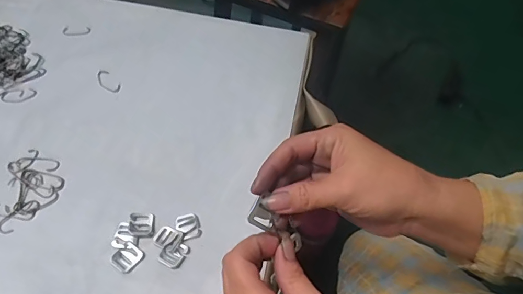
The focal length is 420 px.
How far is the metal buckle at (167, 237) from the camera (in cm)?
40.8
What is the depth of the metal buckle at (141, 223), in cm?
41.4
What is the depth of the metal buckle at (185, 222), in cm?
41.9
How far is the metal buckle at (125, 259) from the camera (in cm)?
39.8
